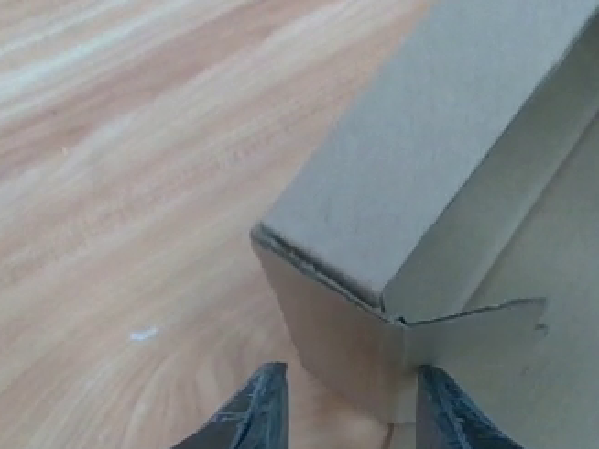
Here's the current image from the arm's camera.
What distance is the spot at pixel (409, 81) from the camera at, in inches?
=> about 5.4 inches
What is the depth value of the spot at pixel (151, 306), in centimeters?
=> about 20.6 centimeters
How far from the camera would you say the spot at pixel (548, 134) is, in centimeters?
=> about 21.4 centimeters
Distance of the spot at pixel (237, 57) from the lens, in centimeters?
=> about 23.3 centimeters
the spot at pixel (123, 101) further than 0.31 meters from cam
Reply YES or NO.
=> NO
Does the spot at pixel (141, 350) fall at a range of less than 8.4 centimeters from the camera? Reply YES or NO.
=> NO
